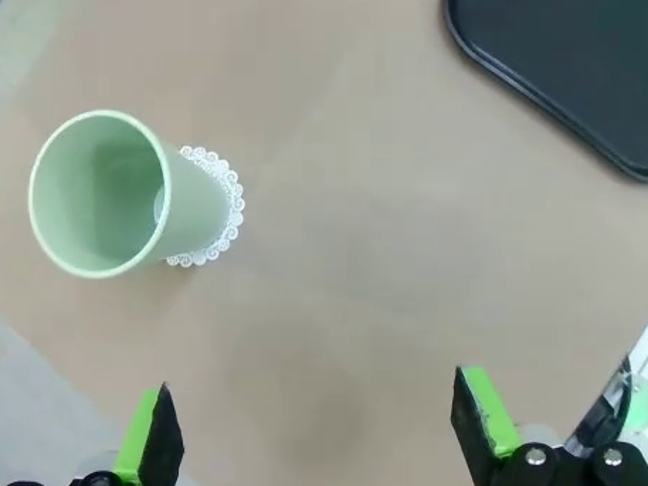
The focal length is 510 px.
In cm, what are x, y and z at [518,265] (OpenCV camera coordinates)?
(15.4, 1.9, 38.9)

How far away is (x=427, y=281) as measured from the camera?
39.4cm

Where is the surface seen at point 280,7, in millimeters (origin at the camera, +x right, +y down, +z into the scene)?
(-37, -198, 402)

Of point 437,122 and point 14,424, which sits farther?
point 14,424

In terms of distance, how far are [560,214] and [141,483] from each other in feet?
1.24

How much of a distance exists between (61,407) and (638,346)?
1.40 m

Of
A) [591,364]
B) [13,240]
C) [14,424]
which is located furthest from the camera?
[14,424]

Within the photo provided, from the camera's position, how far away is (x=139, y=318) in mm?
409

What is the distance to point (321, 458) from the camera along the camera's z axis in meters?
0.40

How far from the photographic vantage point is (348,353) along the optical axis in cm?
39.8

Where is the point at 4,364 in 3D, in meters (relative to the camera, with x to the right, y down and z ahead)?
(-0.949, 0.376, 1.301)

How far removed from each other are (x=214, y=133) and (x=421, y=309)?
21.7 cm

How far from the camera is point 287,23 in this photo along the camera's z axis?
0.40 metres

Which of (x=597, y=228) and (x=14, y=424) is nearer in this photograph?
(x=597, y=228)

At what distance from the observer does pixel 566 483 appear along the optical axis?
94 millimetres

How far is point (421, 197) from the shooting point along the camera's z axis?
39.4 cm

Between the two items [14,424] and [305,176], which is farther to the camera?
[14,424]

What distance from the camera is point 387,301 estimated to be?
0.40 m

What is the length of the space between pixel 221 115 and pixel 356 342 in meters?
0.21

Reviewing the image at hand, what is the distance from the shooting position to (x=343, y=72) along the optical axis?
398mm

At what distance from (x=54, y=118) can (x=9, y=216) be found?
10.1 centimetres

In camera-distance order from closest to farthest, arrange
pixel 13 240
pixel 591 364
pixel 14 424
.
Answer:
1. pixel 591 364
2. pixel 13 240
3. pixel 14 424

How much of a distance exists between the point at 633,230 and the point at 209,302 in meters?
0.36
